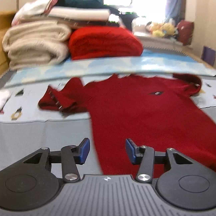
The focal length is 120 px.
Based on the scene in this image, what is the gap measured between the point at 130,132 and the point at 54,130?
0.241m

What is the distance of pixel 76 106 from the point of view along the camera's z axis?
0.426 meters

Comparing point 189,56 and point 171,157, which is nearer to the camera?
point 171,157

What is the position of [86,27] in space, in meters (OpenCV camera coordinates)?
(-0.167, -0.610, 0.786)

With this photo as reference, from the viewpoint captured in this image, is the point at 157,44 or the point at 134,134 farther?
the point at 157,44

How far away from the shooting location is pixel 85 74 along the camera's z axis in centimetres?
66.7

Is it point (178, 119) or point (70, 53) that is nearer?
point (178, 119)

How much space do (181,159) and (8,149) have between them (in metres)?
0.454

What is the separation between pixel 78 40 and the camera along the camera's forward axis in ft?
2.469

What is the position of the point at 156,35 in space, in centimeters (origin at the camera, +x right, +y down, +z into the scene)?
(58.8, -88.6, 123.1)

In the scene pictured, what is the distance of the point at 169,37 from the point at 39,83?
5.307ft

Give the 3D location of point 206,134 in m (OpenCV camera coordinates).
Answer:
(0.363, 0.093, 0.340)

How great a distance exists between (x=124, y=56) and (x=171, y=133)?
73.9 centimetres

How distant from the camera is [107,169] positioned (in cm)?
27.1

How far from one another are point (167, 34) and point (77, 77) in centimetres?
146.2

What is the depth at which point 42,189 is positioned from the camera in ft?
0.146

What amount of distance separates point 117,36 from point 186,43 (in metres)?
1.162

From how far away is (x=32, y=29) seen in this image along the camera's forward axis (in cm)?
67.0

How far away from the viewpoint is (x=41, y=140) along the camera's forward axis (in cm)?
33.8

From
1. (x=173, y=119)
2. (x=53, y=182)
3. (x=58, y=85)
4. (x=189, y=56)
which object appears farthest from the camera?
(x=189, y=56)

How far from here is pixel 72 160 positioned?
3.05 inches

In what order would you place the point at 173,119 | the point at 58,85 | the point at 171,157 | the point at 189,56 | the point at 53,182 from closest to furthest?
the point at 53,182
the point at 171,157
the point at 173,119
the point at 58,85
the point at 189,56

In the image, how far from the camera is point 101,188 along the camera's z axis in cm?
5.1
